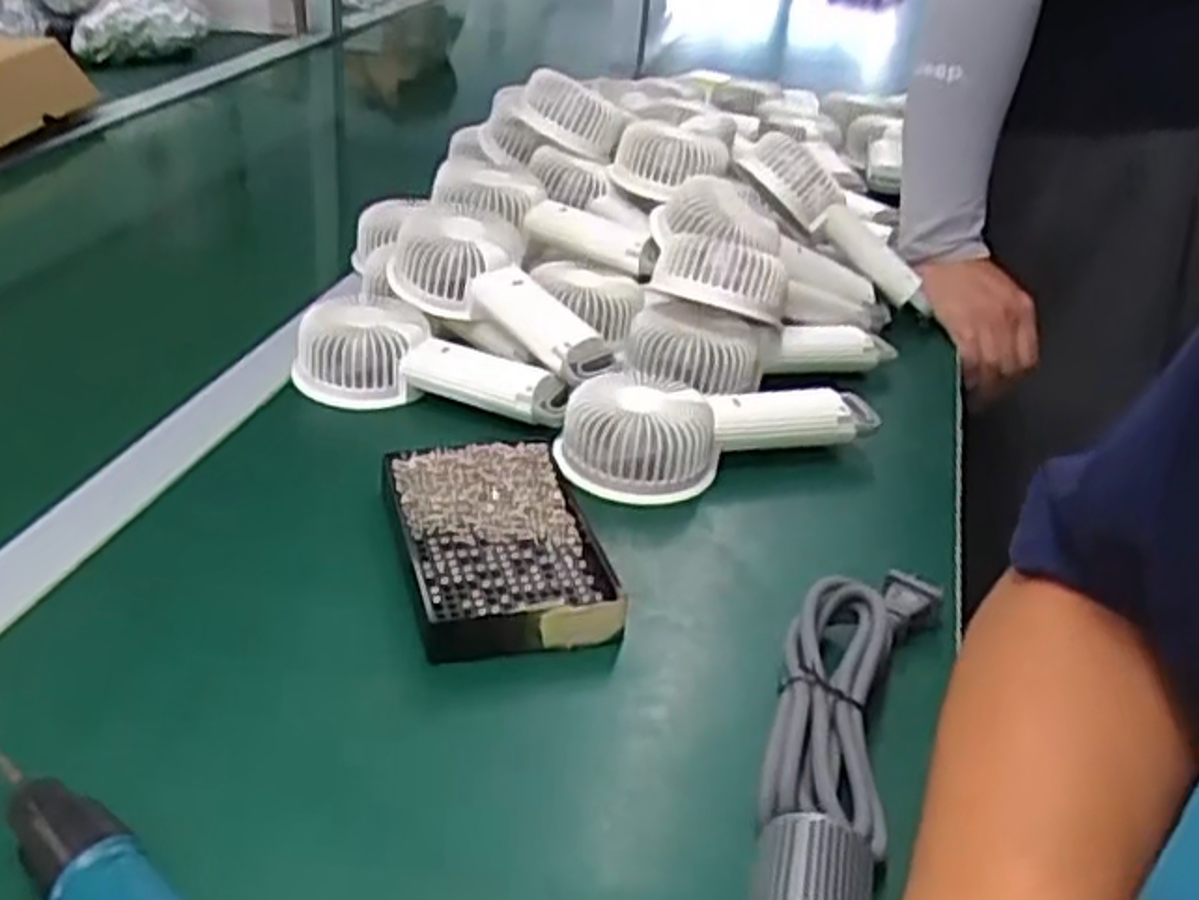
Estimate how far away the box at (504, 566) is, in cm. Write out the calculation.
Endpoints: (403, 566), (613, 566)
Actual size ≈ 10.2 cm
Apparent size = 613 - 403 = 210 px
Focal length ≈ 1090 px
Depth = focal length · actual size / apparent size = 1090 · 10.2 / 210 = 52.9 cm
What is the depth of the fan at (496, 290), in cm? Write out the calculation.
Endpoints: (392, 243), (614, 353)
Actual size ≈ 15.9 cm
Apparent size = √((614 - 392)² + (353 - 243)²) = 248 px
Depth = focal length · actual size / apparent size = 1090 · 15.9 / 248 = 69.9 cm
